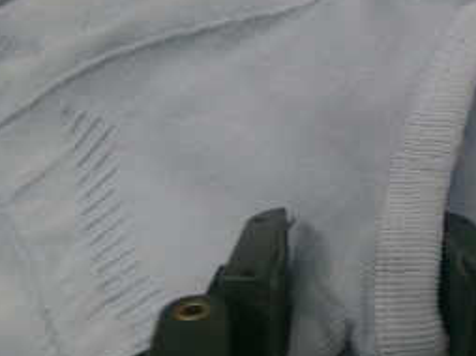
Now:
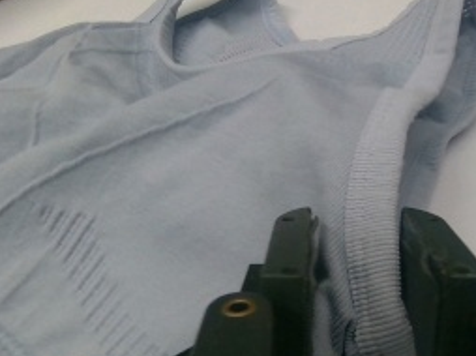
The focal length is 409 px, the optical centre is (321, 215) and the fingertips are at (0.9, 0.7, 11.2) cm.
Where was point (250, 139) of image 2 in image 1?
[286, 69]
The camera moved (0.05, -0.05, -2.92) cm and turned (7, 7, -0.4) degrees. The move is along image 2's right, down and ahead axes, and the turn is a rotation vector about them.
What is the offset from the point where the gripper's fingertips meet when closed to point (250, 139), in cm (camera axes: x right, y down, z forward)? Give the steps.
Match in image 1: (286, 69)
Lens distortion: small
Corrected for the turn = (286, 69) rotated by (-7, -7, 0.4) degrees = (238, 121)
Parallax in y = 121 − 139 = -18 px
Pixels from centre = 121 − 215 = -94 px
Depth = (focal length × move down − pixels from centre × move ahead) ÷ parallax = (409 × (-0.05) − (-94) × (-2.92)) ÷ (-18) = (-20.45 − 274.48) ÷ (-18) = -294.93 ÷ (-18) = 16.4 cm
Right of the camera = (x − centre x) × depth ÷ focal length = (250 − 321) × 16.4 ÷ 409 = -2.8 cm
Down from the camera = (y − centre y) × depth ÷ focal length = (139 − 215) × 16.4 ÷ 409 = -3.0 cm
From the fingertips = (right, down, depth) − fingertips = (-2.8, -3.0, 16.4) − (0.9, 0.7, 11.2) = (-3.7, -3.7, 5.2) cm
Between the fingers? no
